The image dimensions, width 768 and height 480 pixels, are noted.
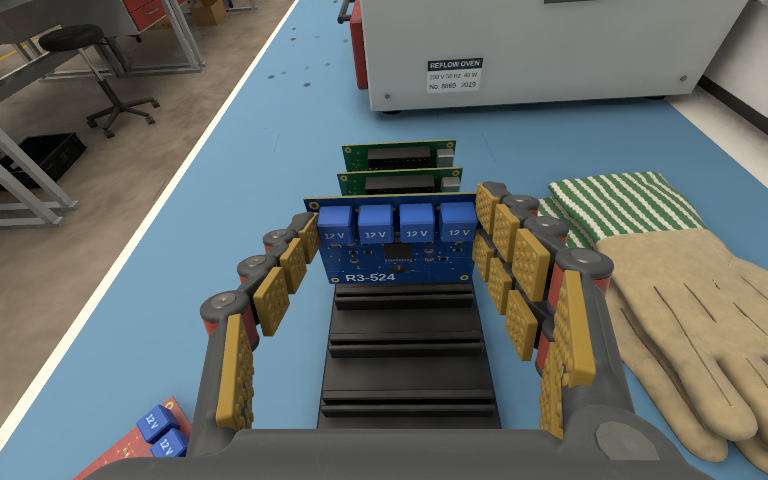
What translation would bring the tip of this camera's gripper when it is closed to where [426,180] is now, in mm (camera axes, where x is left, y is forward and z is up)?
(-27, 97, 46)

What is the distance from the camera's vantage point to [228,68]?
9.609 feet

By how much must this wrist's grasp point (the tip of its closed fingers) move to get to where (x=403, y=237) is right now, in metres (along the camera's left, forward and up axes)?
(-0.004, 0.011, 0.000)

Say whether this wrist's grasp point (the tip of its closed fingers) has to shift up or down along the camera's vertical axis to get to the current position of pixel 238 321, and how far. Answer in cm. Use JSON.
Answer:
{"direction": "down", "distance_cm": 2.5}

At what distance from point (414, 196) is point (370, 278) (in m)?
0.079

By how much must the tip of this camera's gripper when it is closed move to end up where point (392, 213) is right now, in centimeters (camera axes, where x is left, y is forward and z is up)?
(0.2, 1.2, 1.3)

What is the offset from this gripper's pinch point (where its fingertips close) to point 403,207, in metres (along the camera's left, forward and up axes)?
(-0.004, 0.011, 0.016)

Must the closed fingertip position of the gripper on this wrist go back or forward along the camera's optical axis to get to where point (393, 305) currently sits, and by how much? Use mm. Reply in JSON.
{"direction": "forward", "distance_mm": 100}

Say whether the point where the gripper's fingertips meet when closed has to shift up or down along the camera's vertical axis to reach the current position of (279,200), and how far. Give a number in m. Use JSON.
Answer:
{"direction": "up", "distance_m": 0.044}

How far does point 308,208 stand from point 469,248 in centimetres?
10.0

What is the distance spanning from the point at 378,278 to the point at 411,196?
3.04 inches

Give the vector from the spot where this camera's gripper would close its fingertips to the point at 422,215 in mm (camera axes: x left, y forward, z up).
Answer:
(-14, 6, 12)

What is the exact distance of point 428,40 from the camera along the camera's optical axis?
0.413 m

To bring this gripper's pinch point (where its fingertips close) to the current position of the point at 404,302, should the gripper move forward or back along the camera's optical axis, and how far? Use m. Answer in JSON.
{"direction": "forward", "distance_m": 0.097}

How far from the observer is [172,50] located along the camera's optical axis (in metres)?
3.342

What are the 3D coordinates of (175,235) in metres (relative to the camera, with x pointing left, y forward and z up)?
(0.223, 0.360, 0.005)

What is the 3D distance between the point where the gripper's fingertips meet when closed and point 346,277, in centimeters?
7.8

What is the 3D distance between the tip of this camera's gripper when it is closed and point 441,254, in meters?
0.055

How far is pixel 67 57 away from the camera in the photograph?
2.430 meters

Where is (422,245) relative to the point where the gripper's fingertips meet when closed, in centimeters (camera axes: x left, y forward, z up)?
(-1.7, 3.9, -0.4)
